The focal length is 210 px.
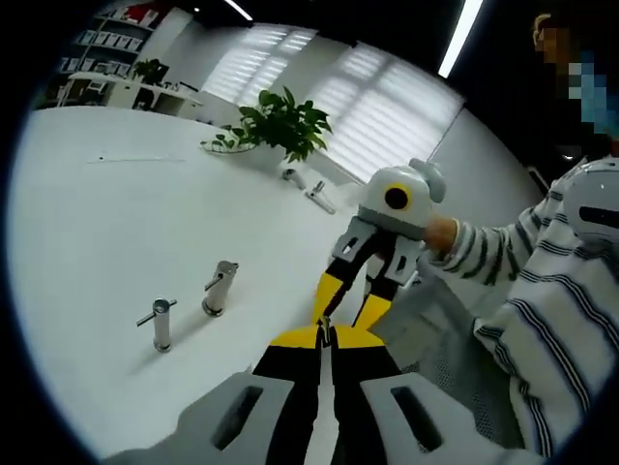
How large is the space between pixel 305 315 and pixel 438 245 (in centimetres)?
21.6

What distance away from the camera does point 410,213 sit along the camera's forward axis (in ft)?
0.606

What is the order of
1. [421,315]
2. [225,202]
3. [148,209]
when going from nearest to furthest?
[148,209] < [421,315] < [225,202]

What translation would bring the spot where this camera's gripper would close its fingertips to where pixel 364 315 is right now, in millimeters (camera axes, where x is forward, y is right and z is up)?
(36, 28, -3)

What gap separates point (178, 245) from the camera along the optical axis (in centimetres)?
22.7

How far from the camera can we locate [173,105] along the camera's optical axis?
1.965m

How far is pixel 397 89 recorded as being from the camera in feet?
6.510

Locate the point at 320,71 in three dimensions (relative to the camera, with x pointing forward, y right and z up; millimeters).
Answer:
(2159, -49, 2289)

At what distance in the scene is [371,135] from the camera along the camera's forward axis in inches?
87.21

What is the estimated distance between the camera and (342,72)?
2094 mm

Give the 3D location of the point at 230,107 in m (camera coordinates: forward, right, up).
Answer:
(2.570, -1.507, 2.089)

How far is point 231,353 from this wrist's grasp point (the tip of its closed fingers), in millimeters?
121

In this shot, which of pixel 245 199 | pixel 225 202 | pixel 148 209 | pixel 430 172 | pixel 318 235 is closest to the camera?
pixel 430 172

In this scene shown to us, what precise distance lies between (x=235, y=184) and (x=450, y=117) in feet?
8.710

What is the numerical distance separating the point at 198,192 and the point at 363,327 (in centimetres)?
39.7

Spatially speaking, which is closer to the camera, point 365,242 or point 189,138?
point 365,242

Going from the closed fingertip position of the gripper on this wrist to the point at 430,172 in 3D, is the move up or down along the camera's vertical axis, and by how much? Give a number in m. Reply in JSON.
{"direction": "up", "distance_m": 0.125}

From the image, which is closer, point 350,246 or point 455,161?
point 350,246

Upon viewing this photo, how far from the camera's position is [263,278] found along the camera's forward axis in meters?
0.292

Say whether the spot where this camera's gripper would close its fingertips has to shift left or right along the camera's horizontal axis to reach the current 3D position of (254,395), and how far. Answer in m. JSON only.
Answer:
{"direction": "left", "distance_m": 0.027}

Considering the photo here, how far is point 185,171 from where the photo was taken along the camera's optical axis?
1.282 feet

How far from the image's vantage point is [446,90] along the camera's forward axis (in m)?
1.795

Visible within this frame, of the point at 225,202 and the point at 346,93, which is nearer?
the point at 225,202

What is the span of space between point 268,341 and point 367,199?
190 mm

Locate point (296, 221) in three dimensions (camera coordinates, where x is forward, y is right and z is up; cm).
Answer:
(55.9, -7.6, 4.2)

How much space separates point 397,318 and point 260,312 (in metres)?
0.227

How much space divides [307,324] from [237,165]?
24.25 inches
